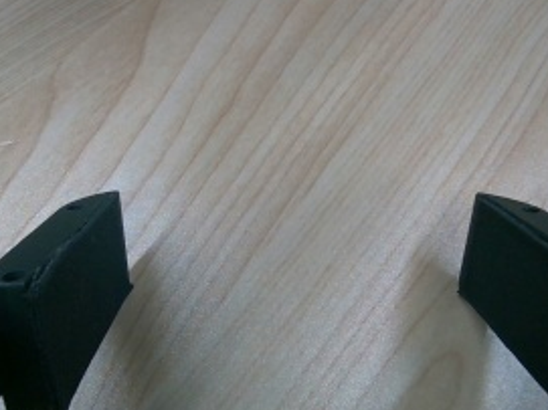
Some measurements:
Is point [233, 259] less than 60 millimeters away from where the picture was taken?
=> No
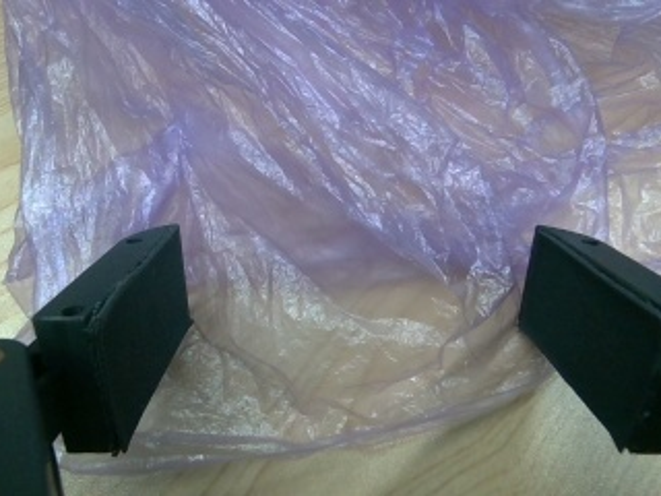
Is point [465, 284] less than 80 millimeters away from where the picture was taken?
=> No
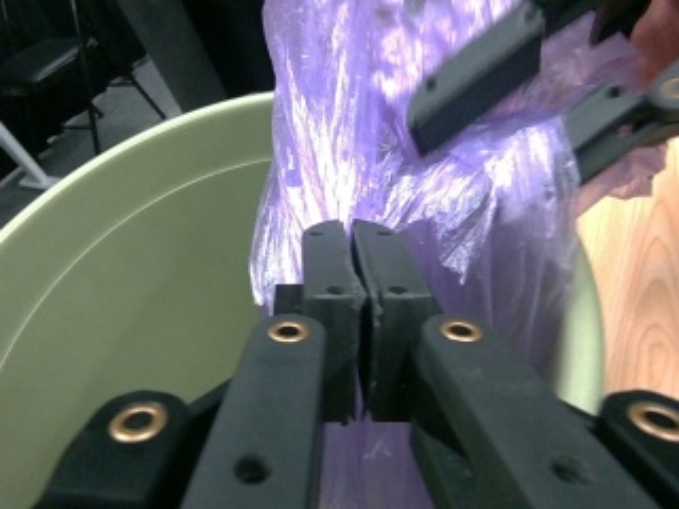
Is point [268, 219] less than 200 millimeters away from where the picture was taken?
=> Yes
